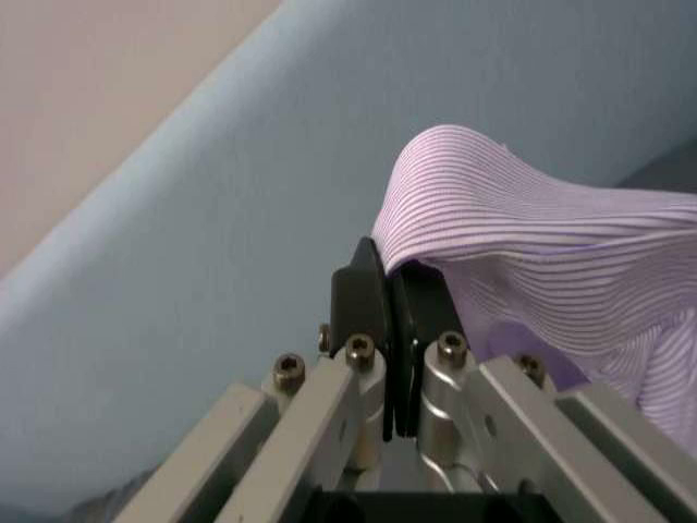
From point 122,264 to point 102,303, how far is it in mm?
75

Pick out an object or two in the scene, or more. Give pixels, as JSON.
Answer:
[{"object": "shirt", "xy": [512, 218]}]

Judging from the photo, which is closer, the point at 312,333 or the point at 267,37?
the point at 267,37

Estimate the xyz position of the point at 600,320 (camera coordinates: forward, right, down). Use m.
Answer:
(0.138, 0.101, 0.017)

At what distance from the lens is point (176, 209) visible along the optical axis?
19.14 inches

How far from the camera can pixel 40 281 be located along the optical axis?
522 millimetres

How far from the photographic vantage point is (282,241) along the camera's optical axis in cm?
53.4

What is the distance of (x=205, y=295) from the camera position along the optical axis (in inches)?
22.68

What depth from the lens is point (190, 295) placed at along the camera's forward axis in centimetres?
57.2

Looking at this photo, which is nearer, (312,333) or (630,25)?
(630,25)

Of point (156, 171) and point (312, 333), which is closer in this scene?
point (156, 171)

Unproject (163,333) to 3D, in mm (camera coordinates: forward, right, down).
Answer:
(610, -316, 91)

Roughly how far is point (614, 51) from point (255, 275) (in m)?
0.54

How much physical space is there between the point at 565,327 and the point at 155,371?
2.257ft

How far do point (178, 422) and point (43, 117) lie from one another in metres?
0.48

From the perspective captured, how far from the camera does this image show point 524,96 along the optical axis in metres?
0.45

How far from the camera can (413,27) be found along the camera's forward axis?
40.5cm

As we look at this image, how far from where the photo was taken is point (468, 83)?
44.2 centimetres
